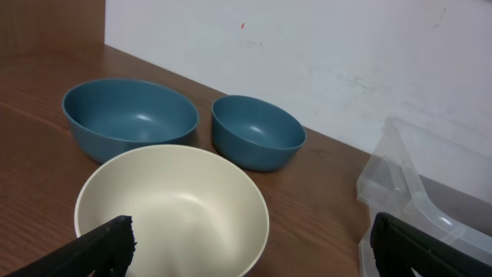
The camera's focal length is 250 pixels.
[request] Exercise: find the lateral displacement from the fingertips to the dark blue bowl near column 258, row 135. (in m)
[reply] 0.022 right
[request] How far ahead of the fingertips is the dark blue bowl near column 258, row 135, measured along the gripper's pointing direction? (in m) Number only.
[reply] 0.383
